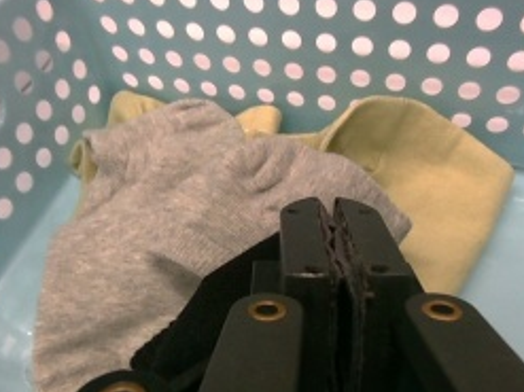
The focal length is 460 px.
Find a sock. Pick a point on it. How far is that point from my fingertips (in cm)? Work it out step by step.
Where the fingertips would meet: pixel (321, 234), depth: about 11.2 cm
Sock: pixel (444, 179), depth: about 19.1 cm
Ahead = object depth - fingertip depth = 19.1 - 11.2 = 7.9 cm
Right of the fingertips: about 5.7 cm
Down from the fingertips: about -1.8 cm
Total distance = sqrt(ahead^2 + right^2 + down^2) = sqrt(7.9^2 + 5.7^2 + (-1.8)^2) = 9.9 cm
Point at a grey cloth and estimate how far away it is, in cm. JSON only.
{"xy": [194, 185], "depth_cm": 17.0}
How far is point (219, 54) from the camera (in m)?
0.21
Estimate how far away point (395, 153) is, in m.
0.20
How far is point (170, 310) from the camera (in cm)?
16.7
